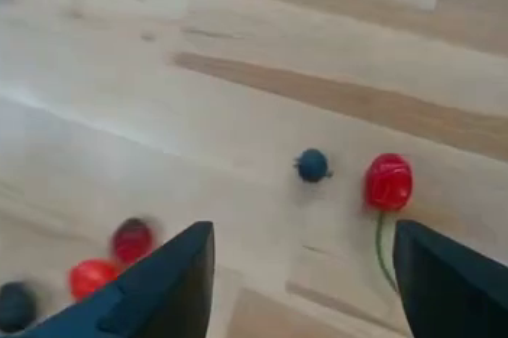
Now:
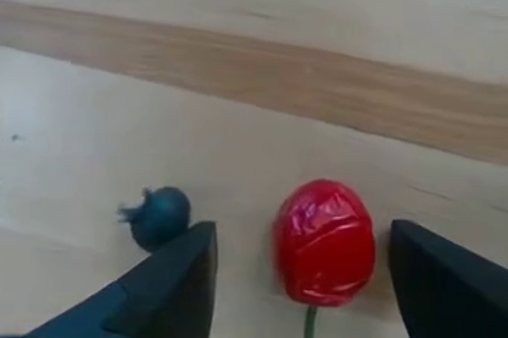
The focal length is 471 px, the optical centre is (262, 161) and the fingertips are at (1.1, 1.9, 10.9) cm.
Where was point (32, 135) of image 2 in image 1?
[252, 126]
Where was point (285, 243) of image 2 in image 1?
[370, 179]
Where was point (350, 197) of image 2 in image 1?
[402, 161]
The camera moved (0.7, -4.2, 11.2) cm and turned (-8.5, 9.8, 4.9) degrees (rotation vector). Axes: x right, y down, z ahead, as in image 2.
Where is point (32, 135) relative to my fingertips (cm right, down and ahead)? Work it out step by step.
In image 1: (252, 126)
Lens distortion: small
With the camera's turn undone = (252, 126) rotated by (8.5, -9.8, -4.9) degrees = (163, 58)
Shift in x = 163 − 32 = 131 px
Pixels from centre = 163 − 262 = -99 px
Depth = (focal length × move right − pixels from centre × move ahead) ÷ shift = (471 × 0.7 − (-99) × 11.2) ÷ 131 = (329.7 − (-1108.8)) ÷ 131 = 1438.5 ÷ 131 = 11.0 cm
Right of the camera = (x − centre x) × depth ÷ focal length = (32 − 262) × 11.0 ÷ 471 = -5.4 cm
Down from the camera = (y − centre y) × depth ÷ focal length = (135 − 161) × 11.0 ÷ 471 = -0.6 cm
From the fingertips = (right, down, depth) − fingertips = (-5.4, -0.6, 11.0) − (1.1, 1.9, 10.9) = (-6.5, -2.5, 0.1) cm
Between the fingers? no
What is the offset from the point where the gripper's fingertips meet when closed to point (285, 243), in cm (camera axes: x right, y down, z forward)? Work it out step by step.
In image 1: (370, 179)
Lens distortion: small
With the camera's turn undone = (370, 179) rotated by (8.5, -9.8, -4.9) degrees = (286, 103)
Shift in y = 103 − 243 = -140 px
Pixels from centre = 103 − 161 = -58 px
Depth = (focal length × move down − pixels from centre × move ahead) ÷ shift = (471 × (-4.2) − (-58) × 11.2) ÷ (-140) = (-1978.2 − (-649.6)) ÷ (-140) = -1328.6 ÷ (-140) = 9.5 cm
Right of the camera = (x − centre x) × depth ÷ focal length = (285 − 262) × 9.5 ÷ 471 = 0.5 cm
Down from the camera = (y − centre y) × depth ÷ focal length = (243 − 161) × 9.5 ÷ 471 = 1.7 cm
From the fingertips = (right, down, depth) − fingertips = (0.5, 1.7, 9.5) − (1.1, 1.9, 10.9) = (-0.6, -0.2, -1.4) cm
Between the fingers? yes
